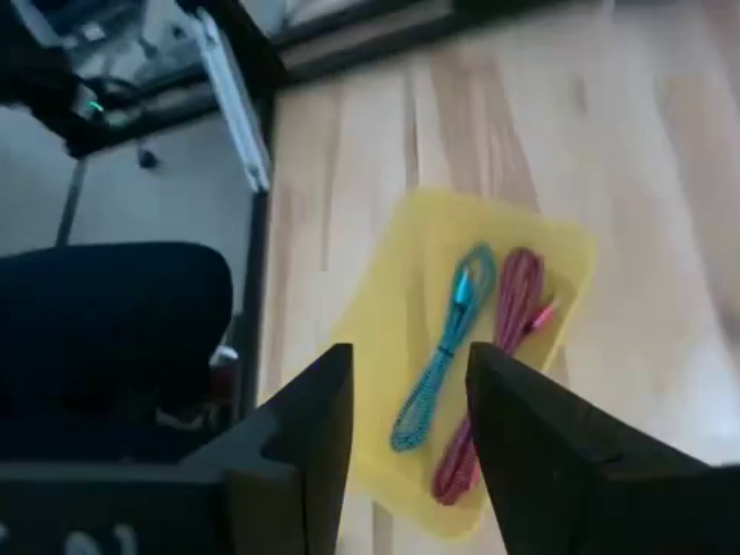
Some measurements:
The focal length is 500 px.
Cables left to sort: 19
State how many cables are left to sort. 19 cables
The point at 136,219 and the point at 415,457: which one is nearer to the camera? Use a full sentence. In the depth comparison of the point at 136,219 and the point at 415,457, the closer one is the point at 415,457.
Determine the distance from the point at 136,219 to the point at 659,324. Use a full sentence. Measured point to point, the point at 136,219 and the point at 659,324 are 52.7 inches apart.
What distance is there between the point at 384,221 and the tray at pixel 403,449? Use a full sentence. In the real scene, the point at 384,221 and the tray at pixel 403,449 are separated by 6.8 inches, point to point.
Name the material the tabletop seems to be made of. Wood
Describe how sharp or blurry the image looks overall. Somewhat blurry
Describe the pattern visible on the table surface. The table has light and darker brown wood-grain streaks running along its planks.
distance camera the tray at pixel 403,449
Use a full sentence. Seen from the camera, the tray at pixel 403,449 lies at a depth of 12.7 inches.
